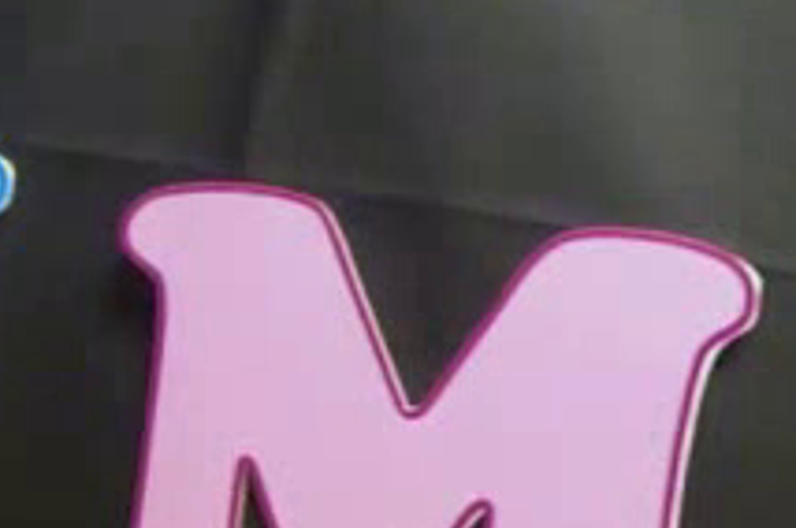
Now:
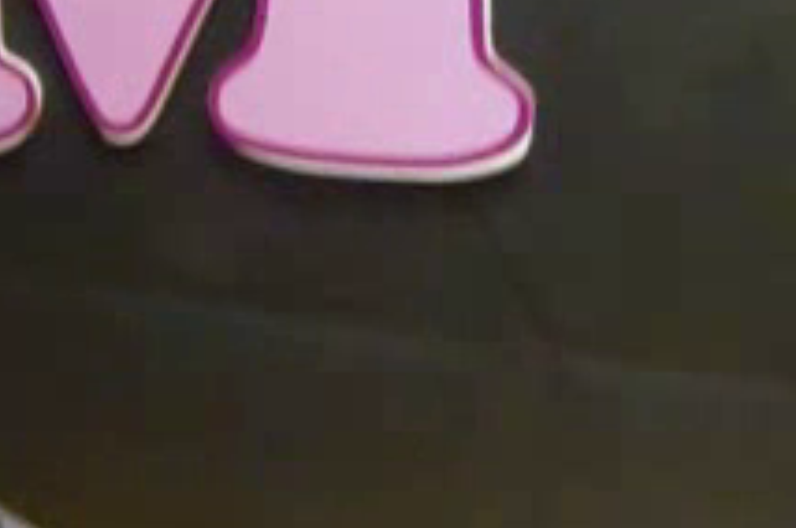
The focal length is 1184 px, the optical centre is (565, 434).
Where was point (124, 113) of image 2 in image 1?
out of view
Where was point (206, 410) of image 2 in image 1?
out of view
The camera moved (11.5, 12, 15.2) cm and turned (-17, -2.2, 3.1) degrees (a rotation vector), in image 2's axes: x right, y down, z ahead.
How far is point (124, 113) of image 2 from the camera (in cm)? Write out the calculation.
Same point in image 1: out of view, so can't triangulate
Depth ≈ 52.5 cm
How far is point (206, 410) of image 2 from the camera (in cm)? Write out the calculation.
Same point in image 1: out of view, so can't triangulate
Depth ≈ 60.1 cm
